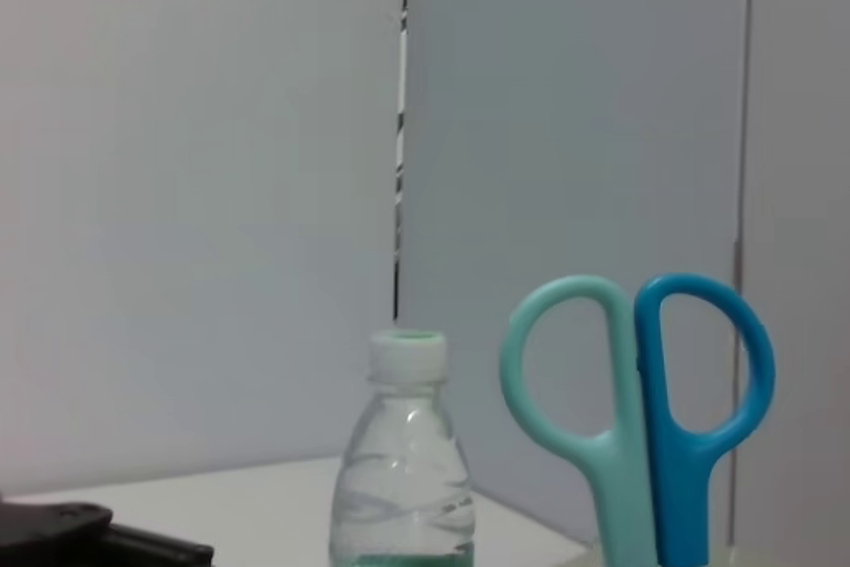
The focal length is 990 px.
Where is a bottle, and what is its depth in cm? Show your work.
Location: (404, 492)
Endpoints: (343, 459), (463, 459)
Size in pixels = 463 - 343 = 120 px
True size: about 4.9 cm
Distance = focal length * true size / size in pixels = 990 * 4.9 / 120 = 40.4 cm
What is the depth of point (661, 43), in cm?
62.8
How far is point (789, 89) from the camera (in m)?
0.547
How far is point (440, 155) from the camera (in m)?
0.851
